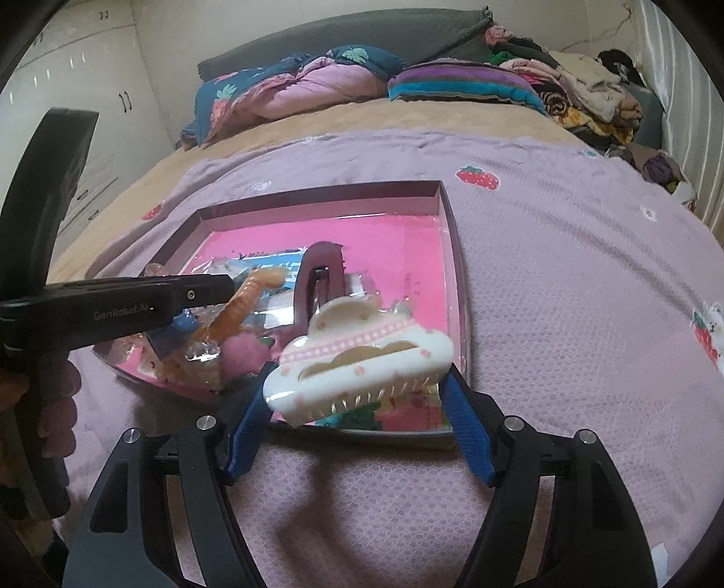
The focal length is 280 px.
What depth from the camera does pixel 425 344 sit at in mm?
104

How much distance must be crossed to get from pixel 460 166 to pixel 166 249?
397mm

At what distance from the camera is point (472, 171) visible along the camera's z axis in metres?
0.326

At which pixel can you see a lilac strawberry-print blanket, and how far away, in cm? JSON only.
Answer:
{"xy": [565, 253], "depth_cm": 19.8}

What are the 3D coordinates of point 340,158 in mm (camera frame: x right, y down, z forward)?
(-32, -226, 414)

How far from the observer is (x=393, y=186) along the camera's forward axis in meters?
0.260

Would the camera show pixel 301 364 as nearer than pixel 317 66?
Yes

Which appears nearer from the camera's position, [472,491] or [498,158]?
[472,491]

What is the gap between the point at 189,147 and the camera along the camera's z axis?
1165 millimetres

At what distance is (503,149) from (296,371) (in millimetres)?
482

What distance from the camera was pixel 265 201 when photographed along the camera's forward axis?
29.4 centimetres

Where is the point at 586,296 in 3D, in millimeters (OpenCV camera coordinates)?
(178, -1, 164)

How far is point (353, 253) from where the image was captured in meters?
0.244

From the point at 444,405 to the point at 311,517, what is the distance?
92mm

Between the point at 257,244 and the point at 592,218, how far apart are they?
1.246 ft

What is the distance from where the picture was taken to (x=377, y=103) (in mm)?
880

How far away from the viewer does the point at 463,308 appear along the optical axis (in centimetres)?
14.8
